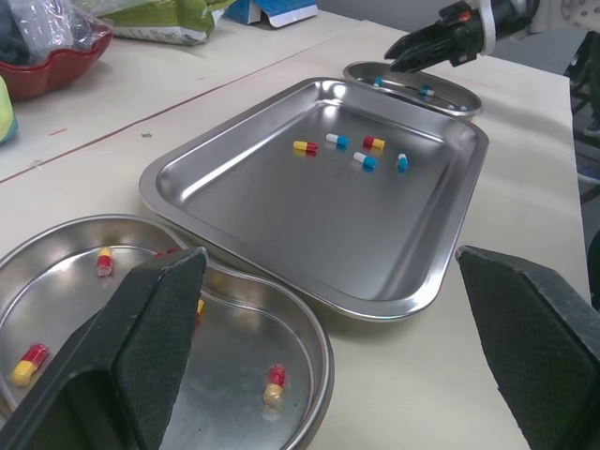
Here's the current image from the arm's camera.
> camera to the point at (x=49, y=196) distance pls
25.3 cm
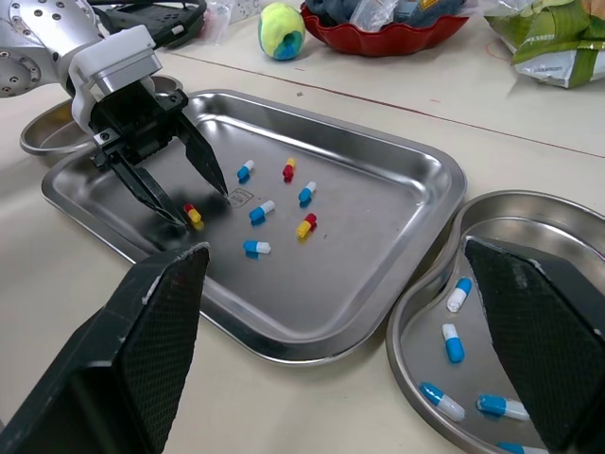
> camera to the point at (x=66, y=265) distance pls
25.9 cm
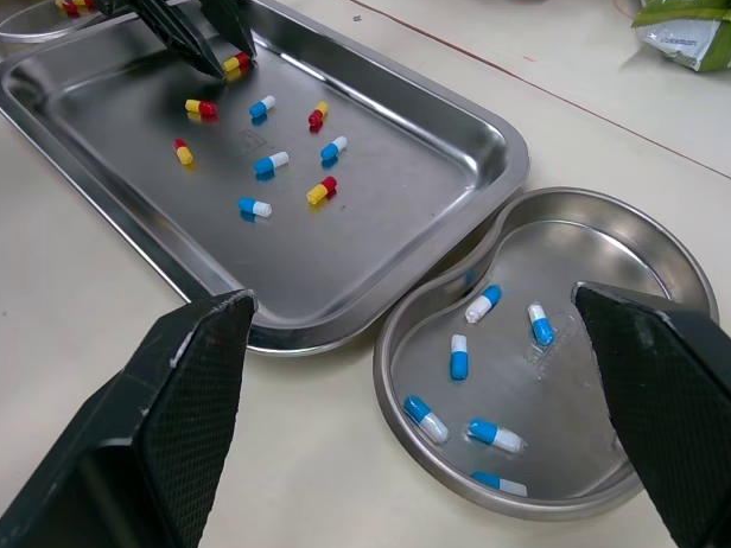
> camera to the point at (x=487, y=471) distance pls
17.4 cm
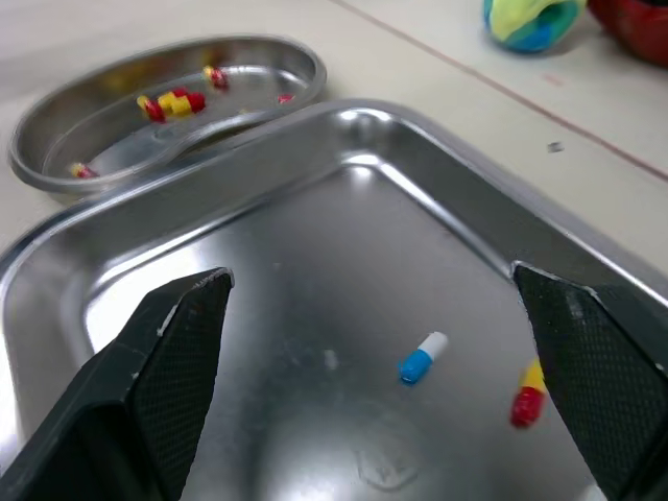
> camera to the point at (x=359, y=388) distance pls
14.7 cm
